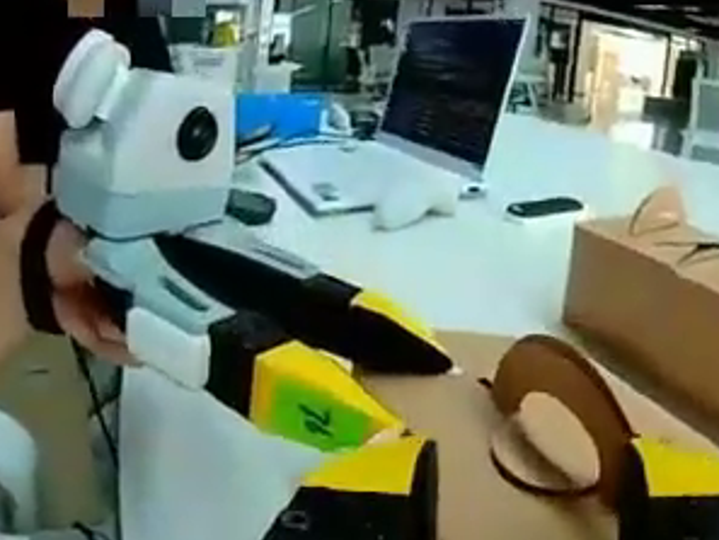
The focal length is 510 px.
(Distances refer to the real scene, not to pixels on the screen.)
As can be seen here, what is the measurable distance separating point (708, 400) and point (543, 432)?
0.597 ft

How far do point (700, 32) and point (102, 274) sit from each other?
5.81 m

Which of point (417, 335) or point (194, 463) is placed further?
point (194, 463)

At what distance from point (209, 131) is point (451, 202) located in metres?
0.45

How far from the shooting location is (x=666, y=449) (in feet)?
0.30

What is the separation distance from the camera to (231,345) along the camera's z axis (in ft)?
0.52

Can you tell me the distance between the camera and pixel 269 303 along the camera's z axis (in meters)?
0.23

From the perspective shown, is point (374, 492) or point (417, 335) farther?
point (417, 335)

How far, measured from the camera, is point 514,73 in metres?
0.63

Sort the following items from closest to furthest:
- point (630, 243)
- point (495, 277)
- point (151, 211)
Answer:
point (151, 211) → point (630, 243) → point (495, 277)

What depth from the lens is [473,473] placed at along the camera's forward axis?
0.476 feet

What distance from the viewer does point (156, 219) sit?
0.652ft

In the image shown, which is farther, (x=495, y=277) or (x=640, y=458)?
(x=495, y=277)

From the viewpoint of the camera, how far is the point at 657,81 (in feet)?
14.39

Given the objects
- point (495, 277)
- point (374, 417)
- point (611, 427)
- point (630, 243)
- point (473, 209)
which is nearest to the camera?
point (611, 427)

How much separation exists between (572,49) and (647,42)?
2.719 feet

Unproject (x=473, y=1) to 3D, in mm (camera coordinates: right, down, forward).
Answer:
(1098, -2909, 4900)

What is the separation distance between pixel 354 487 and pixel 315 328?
13.5 cm

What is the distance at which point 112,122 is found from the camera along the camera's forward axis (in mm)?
182

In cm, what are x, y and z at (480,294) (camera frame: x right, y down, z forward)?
(10.2, 2.1, 42.7)

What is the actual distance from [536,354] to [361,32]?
5.85 meters

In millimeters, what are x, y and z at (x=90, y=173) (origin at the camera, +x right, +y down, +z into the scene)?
(-110, -32, 180)

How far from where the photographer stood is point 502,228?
22.66 inches
